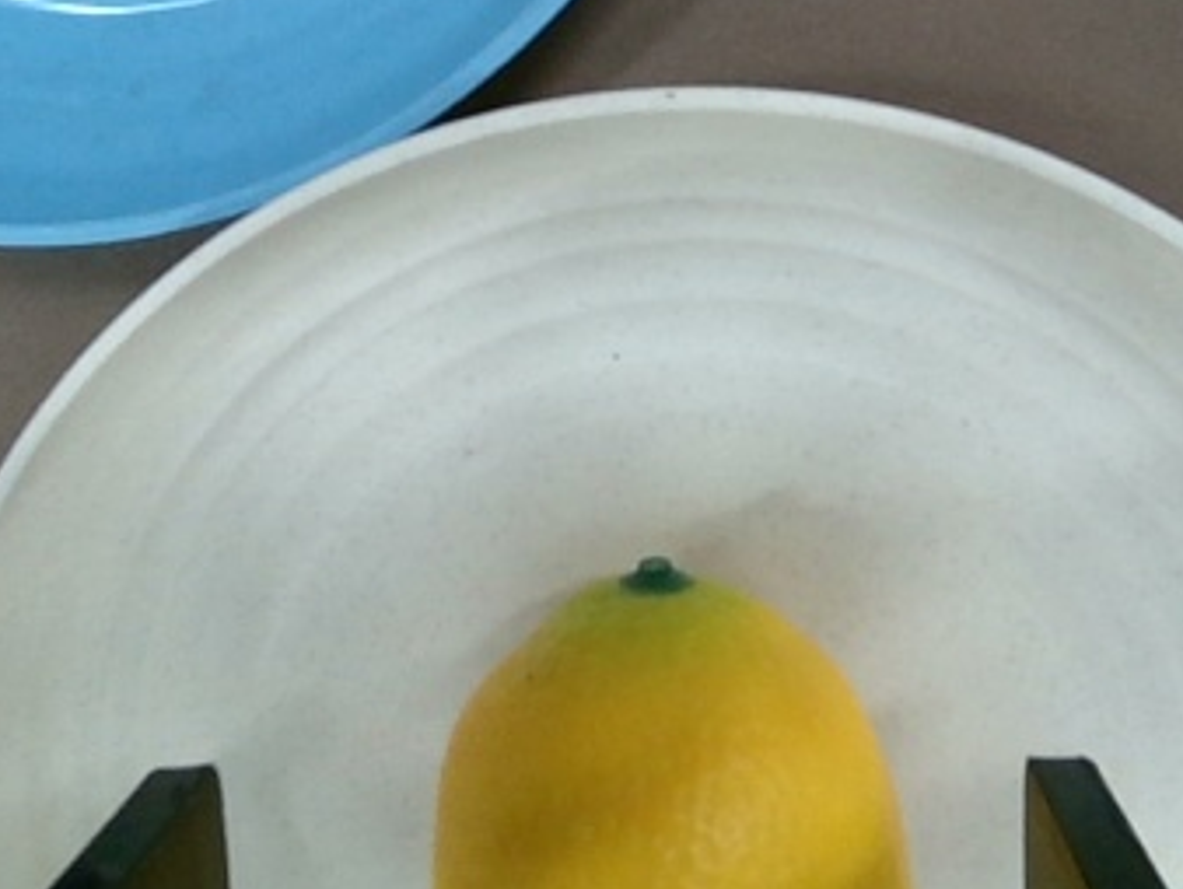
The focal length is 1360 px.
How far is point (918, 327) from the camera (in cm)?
18.7
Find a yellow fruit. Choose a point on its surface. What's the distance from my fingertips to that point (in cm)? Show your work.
Where the fingertips would meet: at (626, 785), depth ≈ 16.4 cm
Yellow fruit: at (673, 862), depth ≈ 15.2 cm
Forward = object depth - fingertip depth = 15.2 - 16.4 = -1.2 cm
Right of the fingertips ≈ 0.6 cm
Down from the fingertips ≈ 0.4 cm
Distance = √(forward² + right² + down²) = √((-1.2)² + 0.6² + 0.4²) = 1.4 cm
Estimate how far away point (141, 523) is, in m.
0.186
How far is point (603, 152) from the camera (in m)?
0.171
